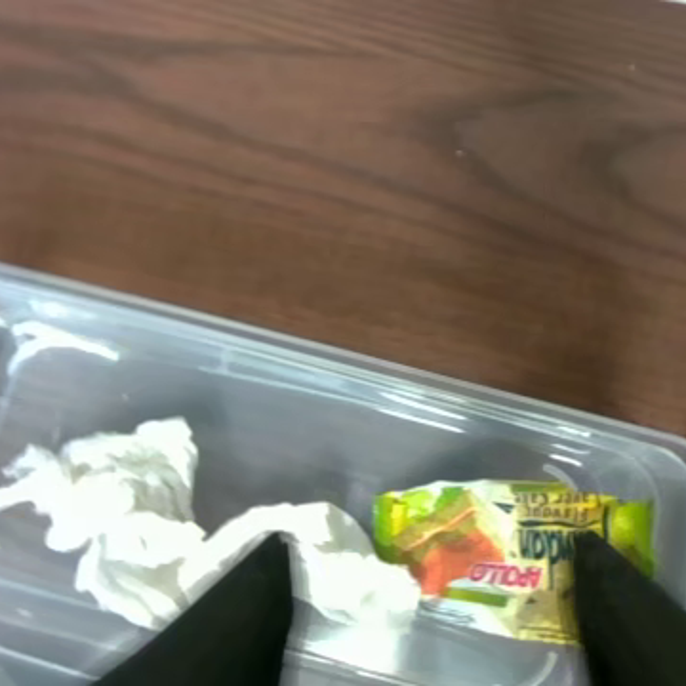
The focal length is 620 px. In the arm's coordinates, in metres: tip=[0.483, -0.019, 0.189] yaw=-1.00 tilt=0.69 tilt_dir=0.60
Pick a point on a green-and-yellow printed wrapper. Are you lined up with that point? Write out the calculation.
Green-and-yellow printed wrapper: at (502, 545)
Spot straight below the gripper: (431, 518)
Gap right in the picture ≈ 0.027 m
Gap up in the picture ≈ -0.009 m
Picture right, in the arm's axes = (cos(yaw), sin(yaw)) = (cos(-1.00), sin(-1.00)) = (0.540, -0.841)
Picture up, in the arm's axes = (-sin(yaw), cos(yaw)) = (0.841, 0.540)
Move = gap right × picture right + gap up × picture up = 0.027 × (0.540, -0.841) + (-0.009) × (0.841, 0.540) = (0.007, -0.028) m
Target = tip + move = (0.483, -0.019) + (0.007, -0.028) = (0.490, -0.047) m
Distance to move = √(0.007² + (-0.028)²) = 0.029 m
Lined up (within 0.02 m)? 0.029 ≥ 0.02, so no
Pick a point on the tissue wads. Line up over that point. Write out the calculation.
Tissue wads: at (124, 515)
Spot straight below the gripper: (431, 518)
Gap right in the picture ≈ -0.121 m
Gap up in the picture ≈ 0.000 m
Picture right, in the arm's axes = (cos(yaw), sin(yaw)) = (cos(-1.00), sin(-1.00)) = (0.540, -0.841)
Picture up, in the arm's axes = (-sin(yaw), cos(yaw)) = (0.841, 0.540)
Move = gap right × picture right + gap up × picture up = -0.121 × (0.540, -0.841) + 0.000 × (0.841, 0.540) = (-0.065, 0.102) m
Target = tip + move = (0.483, -0.019) + (-0.065, 0.102) = (0.418, 0.083) m
Distance to move = √((-0.065)² + 0.102²) = 0.121 m
Lined up before moving (within 0.02 m)? 0.121 ≥ 0.02, so no
